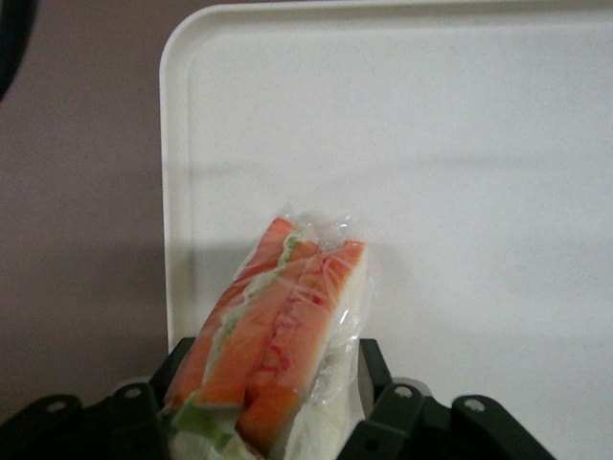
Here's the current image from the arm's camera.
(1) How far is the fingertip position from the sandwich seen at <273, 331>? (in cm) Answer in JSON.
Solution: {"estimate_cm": 3.4}
